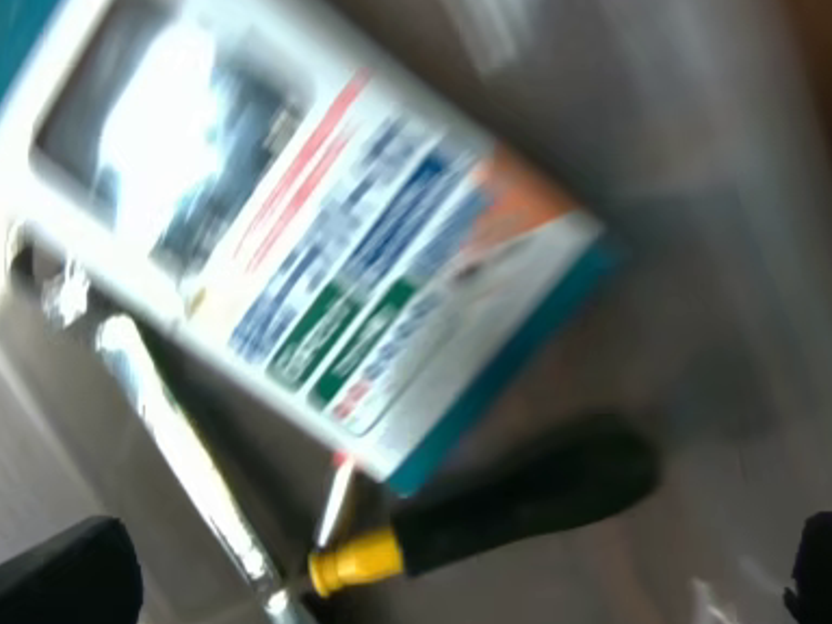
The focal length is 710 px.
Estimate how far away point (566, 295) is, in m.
0.167
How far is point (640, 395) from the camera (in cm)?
21.8
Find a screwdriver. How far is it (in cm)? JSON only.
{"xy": [573, 479], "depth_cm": 21.0}
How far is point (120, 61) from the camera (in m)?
0.152
